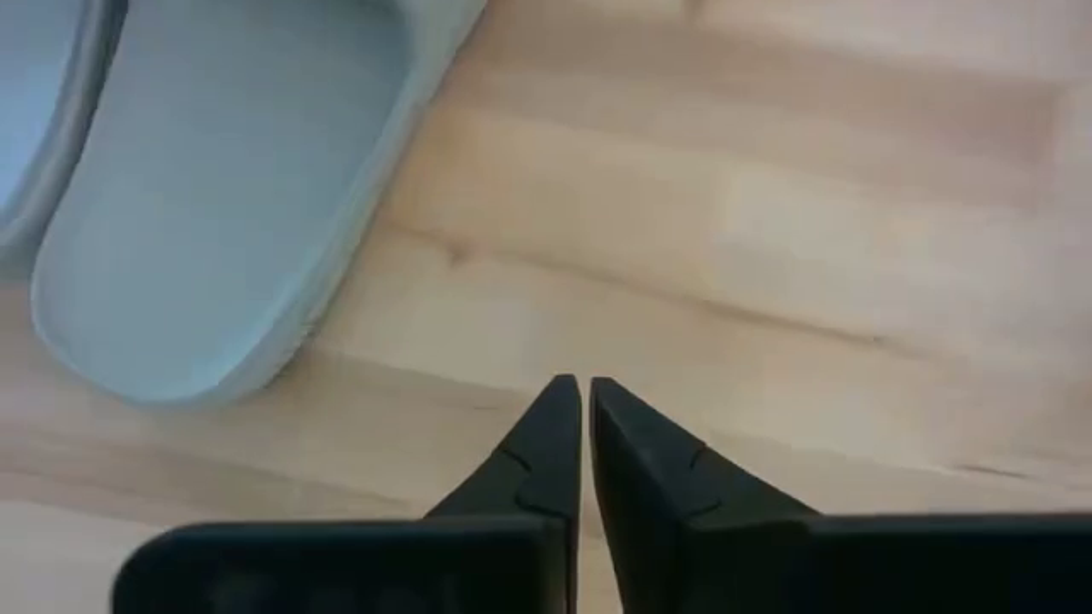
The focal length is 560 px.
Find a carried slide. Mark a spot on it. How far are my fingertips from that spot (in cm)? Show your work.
Where the fingertips would meet: pixel (599, 403), depth: about 10.9 cm
Carried slide: pixel (267, 92), depth: about 18.7 cm
Forward = object depth - fingertip depth = 18.7 - 10.9 = 7.8 cm
Right of the fingertips: about -10.5 cm
Down from the fingertips: about -9.2 cm
Distance = sqrt(forward^2 + right^2 + down^2) = sqrt(7.8^2 + (-10.5)^2 + (-9.2)^2) = 16.0 cm
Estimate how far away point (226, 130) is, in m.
0.188
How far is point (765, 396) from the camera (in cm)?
18.2
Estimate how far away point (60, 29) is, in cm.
19.1
